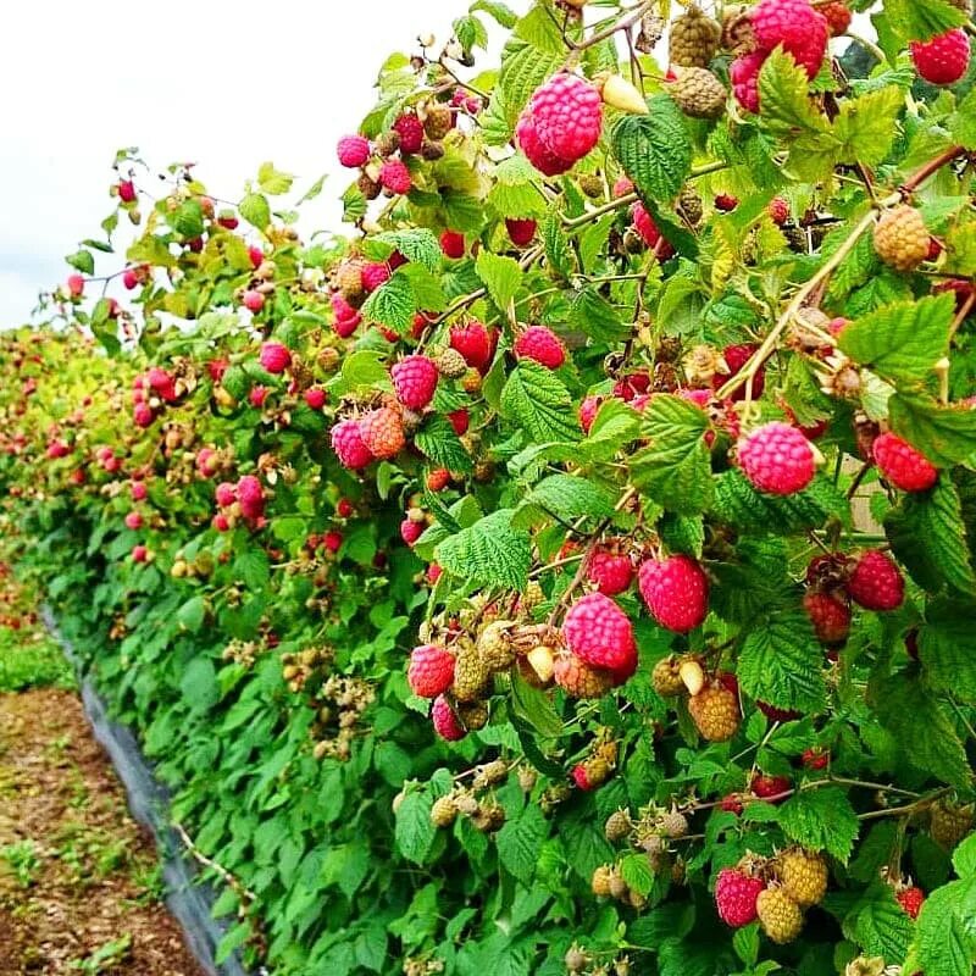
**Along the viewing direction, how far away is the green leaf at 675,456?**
46.4 centimetres, roughly.

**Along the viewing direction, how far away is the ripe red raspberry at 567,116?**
49.1 centimetres, roughly.

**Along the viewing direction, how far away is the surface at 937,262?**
52.6 centimetres, roughly.

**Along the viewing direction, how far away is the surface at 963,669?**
54.4 centimetres, roughly.

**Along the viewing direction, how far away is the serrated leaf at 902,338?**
45.0 centimetres, roughly.

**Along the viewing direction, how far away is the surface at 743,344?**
55.1 centimetres, roughly.

